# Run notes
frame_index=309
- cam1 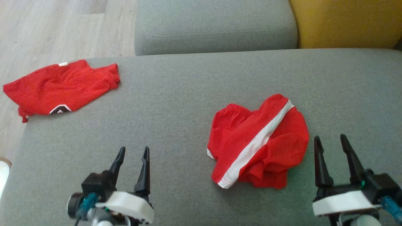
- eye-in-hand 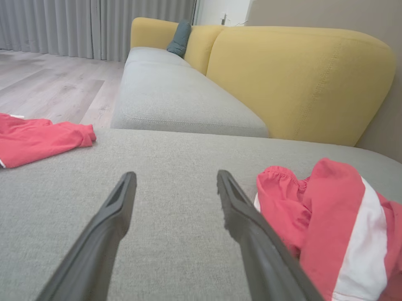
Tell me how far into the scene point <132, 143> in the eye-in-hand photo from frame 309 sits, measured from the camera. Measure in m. 0.395 m
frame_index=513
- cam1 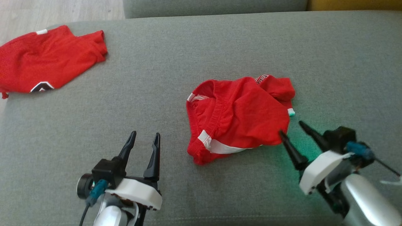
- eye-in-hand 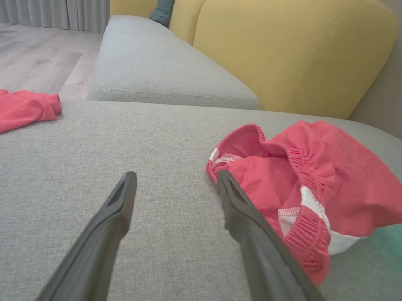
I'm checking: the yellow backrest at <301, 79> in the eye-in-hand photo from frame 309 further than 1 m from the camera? no
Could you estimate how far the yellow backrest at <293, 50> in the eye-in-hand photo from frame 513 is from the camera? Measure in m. 0.674 m
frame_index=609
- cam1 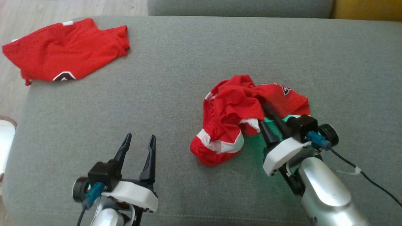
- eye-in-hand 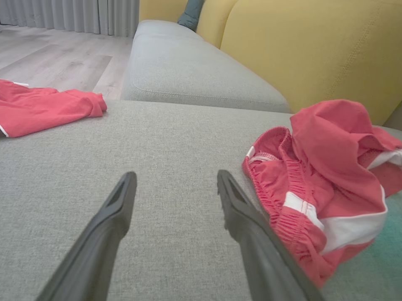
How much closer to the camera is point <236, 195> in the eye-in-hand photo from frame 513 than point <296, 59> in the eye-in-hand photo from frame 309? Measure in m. 0.665 m
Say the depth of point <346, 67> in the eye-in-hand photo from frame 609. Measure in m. 0.631 m
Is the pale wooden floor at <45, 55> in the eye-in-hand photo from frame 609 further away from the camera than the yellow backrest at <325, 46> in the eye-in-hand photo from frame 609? yes
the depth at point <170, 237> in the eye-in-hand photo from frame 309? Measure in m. 0.228 m
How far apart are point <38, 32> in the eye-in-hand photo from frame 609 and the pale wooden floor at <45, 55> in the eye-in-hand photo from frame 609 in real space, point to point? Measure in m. 1.319 m
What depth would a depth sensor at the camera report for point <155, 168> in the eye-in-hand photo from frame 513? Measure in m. 0.240 m
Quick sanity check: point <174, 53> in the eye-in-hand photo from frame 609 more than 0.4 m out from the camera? yes
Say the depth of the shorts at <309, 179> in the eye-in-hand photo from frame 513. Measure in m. 0.176 m
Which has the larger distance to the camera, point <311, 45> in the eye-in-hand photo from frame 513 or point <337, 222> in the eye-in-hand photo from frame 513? point <311, 45> in the eye-in-hand photo from frame 513
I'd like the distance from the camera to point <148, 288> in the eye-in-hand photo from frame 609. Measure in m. 0.146 m
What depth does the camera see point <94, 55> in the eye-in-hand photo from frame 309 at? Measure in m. 3.235 m
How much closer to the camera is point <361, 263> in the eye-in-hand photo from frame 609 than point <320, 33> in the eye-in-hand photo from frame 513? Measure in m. 0.402 m
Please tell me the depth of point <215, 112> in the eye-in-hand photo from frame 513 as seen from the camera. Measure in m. 0.431 m
